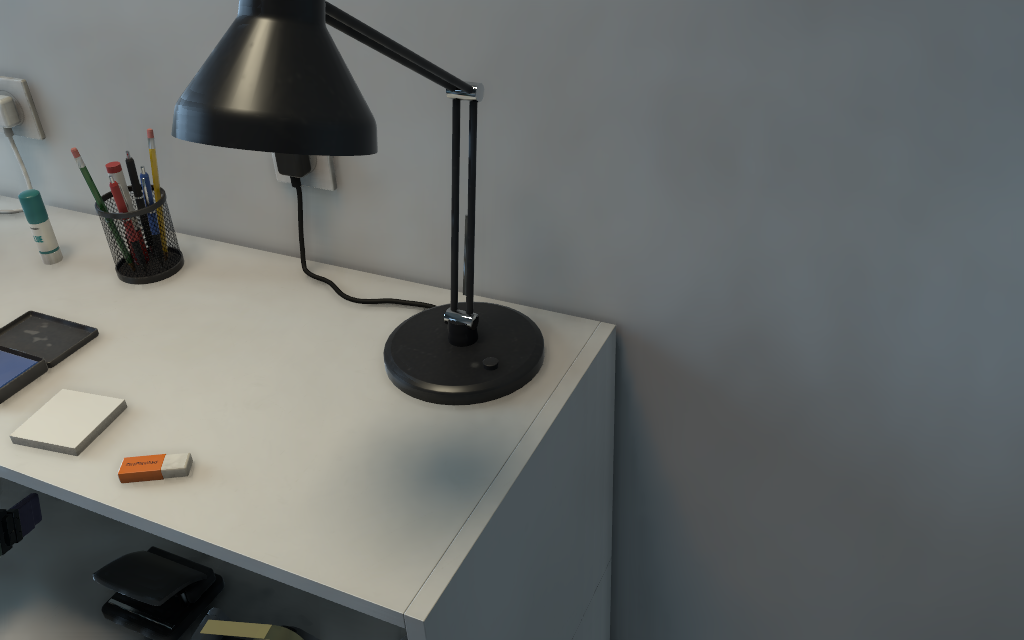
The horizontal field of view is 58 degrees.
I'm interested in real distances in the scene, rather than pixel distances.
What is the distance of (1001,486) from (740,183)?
40.4 centimetres

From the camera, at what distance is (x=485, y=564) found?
0.79m

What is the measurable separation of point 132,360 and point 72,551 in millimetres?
409

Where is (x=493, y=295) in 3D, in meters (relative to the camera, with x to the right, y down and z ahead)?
(-0.022, -0.028, 1.068)

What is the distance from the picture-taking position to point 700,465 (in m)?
1.07

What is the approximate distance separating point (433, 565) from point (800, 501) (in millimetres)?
488

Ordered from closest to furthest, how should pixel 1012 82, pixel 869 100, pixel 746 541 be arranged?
pixel 1012 82
pixel 869 100
pixel 746 541

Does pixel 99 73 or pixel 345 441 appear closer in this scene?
pixel 345 441

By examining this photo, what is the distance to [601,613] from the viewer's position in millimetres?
1226

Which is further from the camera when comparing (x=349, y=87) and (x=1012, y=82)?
(x=1012, y=82)

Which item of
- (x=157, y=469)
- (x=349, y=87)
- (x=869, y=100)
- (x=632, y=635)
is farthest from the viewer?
(x=632, y=635)

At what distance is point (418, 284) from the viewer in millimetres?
1103

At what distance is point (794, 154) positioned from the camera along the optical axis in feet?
2.72

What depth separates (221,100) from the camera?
56.4 cm

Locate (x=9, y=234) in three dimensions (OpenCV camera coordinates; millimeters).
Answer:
(-692, -118, 1265)

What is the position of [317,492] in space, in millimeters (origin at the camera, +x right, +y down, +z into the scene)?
(-172, 152, 812)

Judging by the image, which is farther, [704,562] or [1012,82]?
[704,562]

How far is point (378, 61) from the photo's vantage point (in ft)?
3.17

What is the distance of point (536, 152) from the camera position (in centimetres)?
94.3

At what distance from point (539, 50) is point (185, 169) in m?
0.54

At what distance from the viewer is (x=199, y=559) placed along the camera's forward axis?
1.22 metres

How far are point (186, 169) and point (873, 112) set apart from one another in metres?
0.83

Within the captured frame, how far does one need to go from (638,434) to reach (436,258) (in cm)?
31.5
